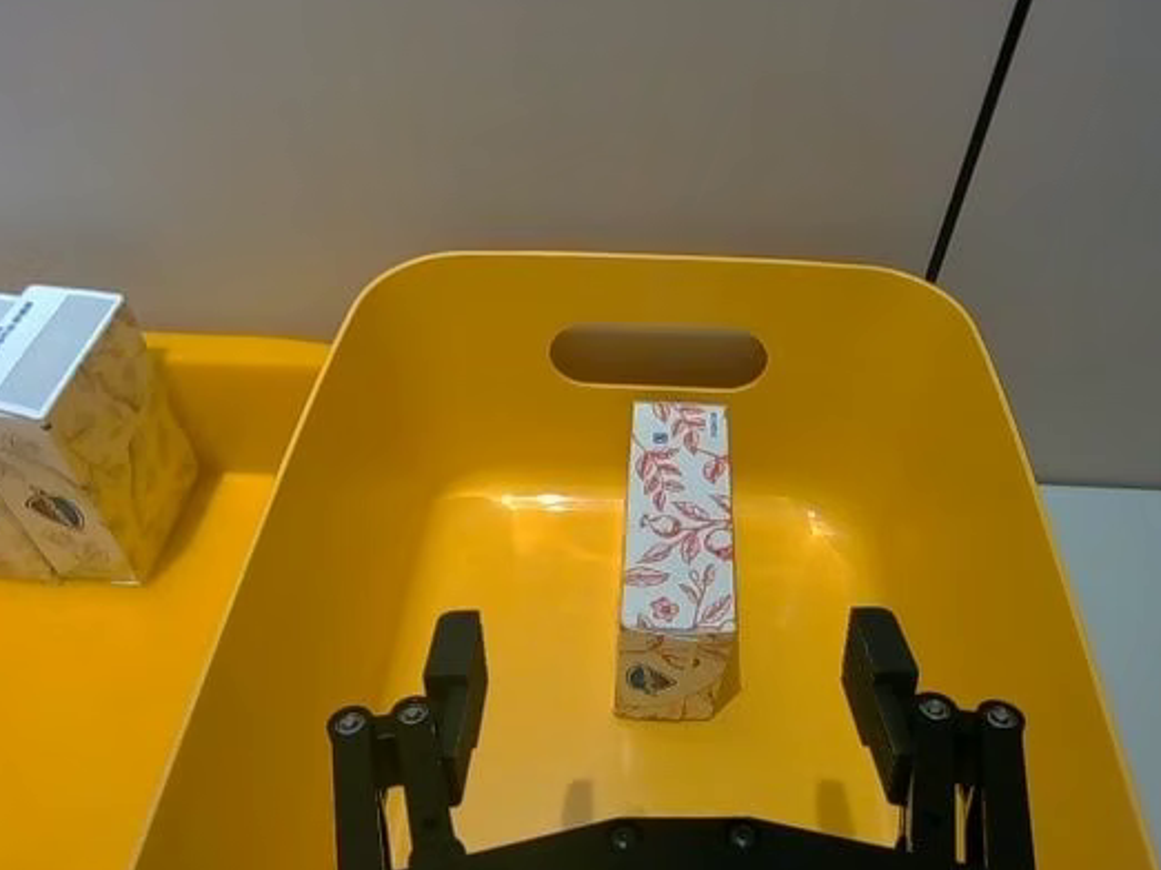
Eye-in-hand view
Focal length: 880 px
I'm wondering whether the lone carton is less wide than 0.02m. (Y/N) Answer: N
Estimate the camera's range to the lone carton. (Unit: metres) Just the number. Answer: 0.28
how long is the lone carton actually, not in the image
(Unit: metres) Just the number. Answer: 0.12
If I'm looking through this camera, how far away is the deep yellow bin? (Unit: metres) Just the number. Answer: 0.33
